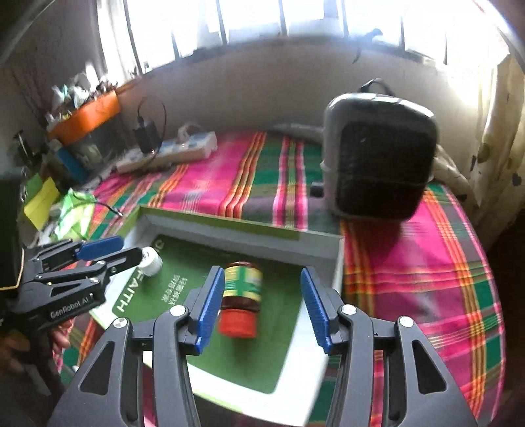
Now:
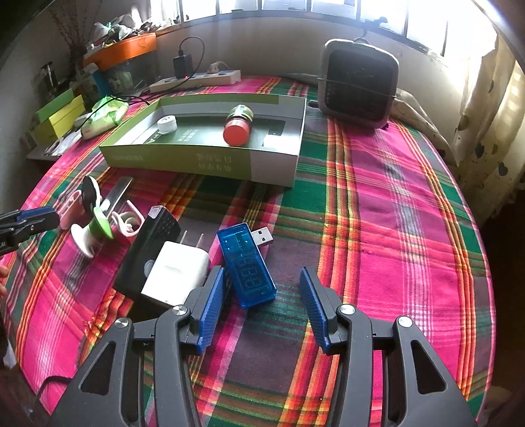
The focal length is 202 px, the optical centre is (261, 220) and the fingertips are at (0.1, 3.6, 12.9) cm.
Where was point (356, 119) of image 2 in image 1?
[379, 220]
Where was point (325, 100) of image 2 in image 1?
[338, 202]
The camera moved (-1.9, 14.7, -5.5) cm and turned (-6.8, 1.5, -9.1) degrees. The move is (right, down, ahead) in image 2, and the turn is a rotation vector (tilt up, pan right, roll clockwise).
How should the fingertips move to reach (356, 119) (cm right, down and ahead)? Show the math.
Match in image 1: (379, 220)
Lens distortion: too large to triangulate
Depth by eye ≈ 25.1 cm
Right of the camera ≈ 14.2 cm
Down from the camera ≈ -15.1 cm
From the fingertips = (right, down, depth) − fingertips = (14.2, -15.1, 25.1) − (0.1, 3.6, 12.9) = (14.1, -18.7, 12.2) cm
Between the fingers? no
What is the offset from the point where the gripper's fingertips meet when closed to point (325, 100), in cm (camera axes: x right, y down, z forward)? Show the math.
Match in image 1: (338, 202)
Lens distortion: too large to triangulate
Depth by eye ≈ 25.0 cm
Right of the camera ≈ 9.6 cm
Down from the camera ≈ -17.7 cm
From the fingertips = (right, down, depth) − fingertips = (9.6, -17.7, 25.0) − (0.1, 3.6, 12.9) = (9.5, -21.3, 12.1) cm
Between the fingers? no
